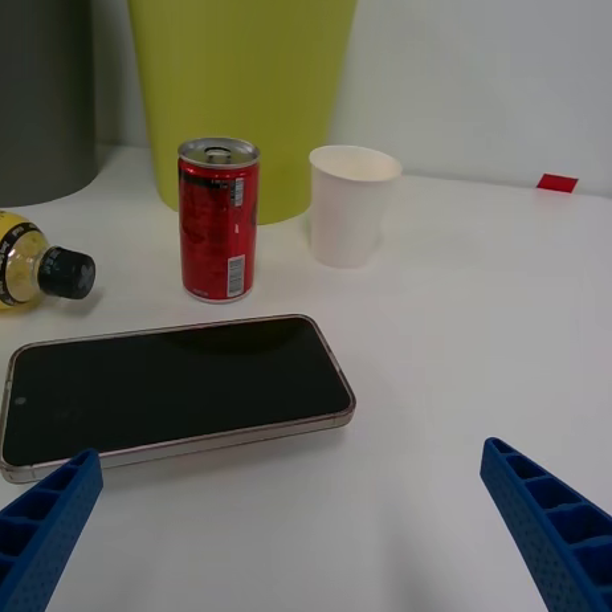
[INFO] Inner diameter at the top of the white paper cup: 6.3 centimetres
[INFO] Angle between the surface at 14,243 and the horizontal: 47°
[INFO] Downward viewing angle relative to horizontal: 36°
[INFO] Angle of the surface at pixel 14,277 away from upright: 10°
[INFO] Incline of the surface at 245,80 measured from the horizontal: 83°
